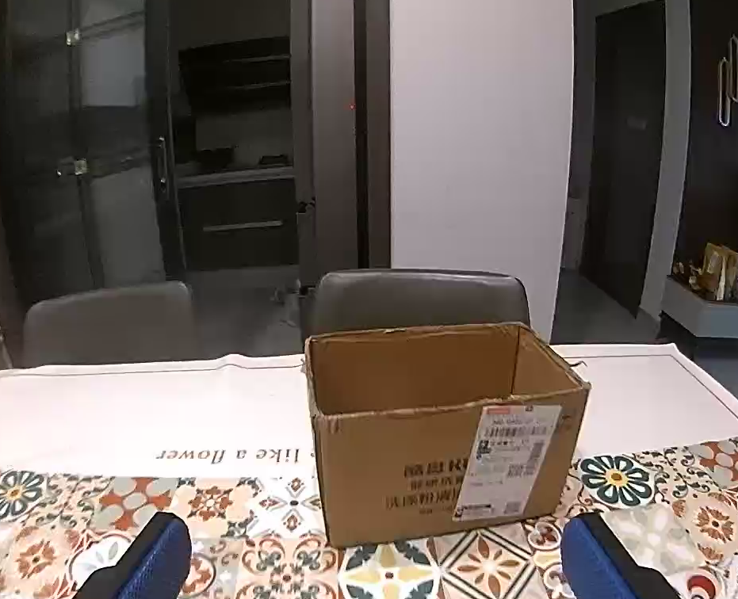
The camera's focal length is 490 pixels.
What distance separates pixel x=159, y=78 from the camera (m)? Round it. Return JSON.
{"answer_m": 1.4}
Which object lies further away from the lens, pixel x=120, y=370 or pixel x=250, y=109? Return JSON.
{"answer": "pixel x=250, y=109"}
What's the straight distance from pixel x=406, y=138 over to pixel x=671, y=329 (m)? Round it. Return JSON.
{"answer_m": 2.0}
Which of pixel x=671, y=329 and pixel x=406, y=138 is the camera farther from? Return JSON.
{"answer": "pixel x=671, y=329"}
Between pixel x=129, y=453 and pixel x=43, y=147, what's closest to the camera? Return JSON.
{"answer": "pixel x=129, y=453"}
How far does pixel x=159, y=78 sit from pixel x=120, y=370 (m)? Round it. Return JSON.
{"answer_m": 1.1}
